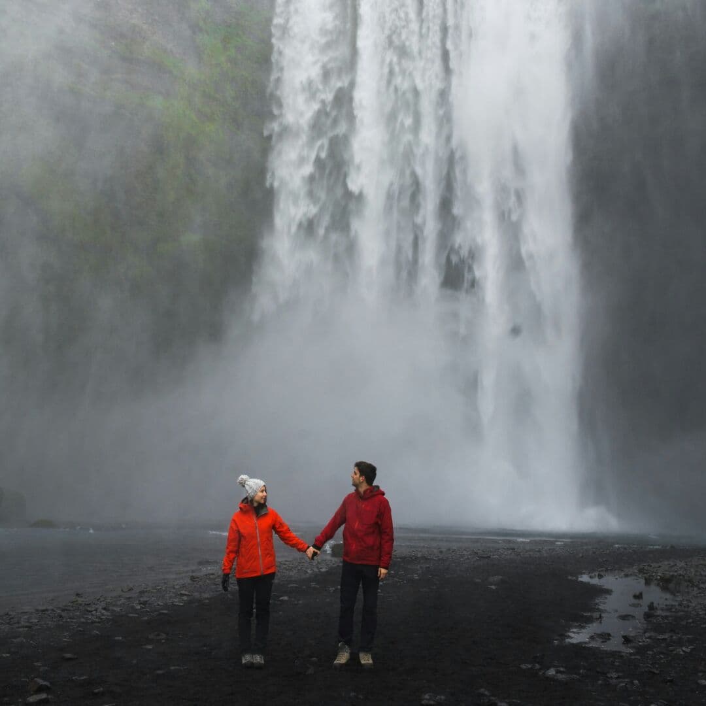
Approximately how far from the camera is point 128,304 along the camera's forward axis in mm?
45750

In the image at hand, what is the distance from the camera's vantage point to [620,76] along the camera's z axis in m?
43.1

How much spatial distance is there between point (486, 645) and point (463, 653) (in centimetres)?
53

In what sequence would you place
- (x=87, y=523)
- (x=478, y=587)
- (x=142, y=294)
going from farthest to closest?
(x=142, y=294), (x=87, y=523), (x=478, y=587)

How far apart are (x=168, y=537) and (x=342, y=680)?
1920cm

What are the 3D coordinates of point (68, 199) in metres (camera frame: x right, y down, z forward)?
(-17.02, -9.22, 44.19)

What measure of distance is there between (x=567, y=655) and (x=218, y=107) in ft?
149

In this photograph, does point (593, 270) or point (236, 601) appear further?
point (593, 270)

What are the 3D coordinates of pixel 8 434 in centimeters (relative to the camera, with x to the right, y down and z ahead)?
(-2091, 493, 4472)

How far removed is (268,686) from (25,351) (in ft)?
140

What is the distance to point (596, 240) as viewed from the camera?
42281 millimetres

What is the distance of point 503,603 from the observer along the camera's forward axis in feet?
36.4

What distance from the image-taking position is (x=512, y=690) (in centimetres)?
628

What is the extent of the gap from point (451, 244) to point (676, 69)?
57.9 feet

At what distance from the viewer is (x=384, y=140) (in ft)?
136

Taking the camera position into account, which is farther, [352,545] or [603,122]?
[603,122]

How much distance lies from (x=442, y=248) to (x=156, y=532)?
21.3m

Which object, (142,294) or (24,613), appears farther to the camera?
(142,294)

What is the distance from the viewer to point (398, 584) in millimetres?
13258

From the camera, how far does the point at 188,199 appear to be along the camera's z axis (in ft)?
151

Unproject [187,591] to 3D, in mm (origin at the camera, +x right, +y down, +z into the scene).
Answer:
(-2668, 3862, 11922)

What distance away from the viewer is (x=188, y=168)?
152 feet

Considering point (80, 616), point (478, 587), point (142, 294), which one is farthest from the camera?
point (142, 294)
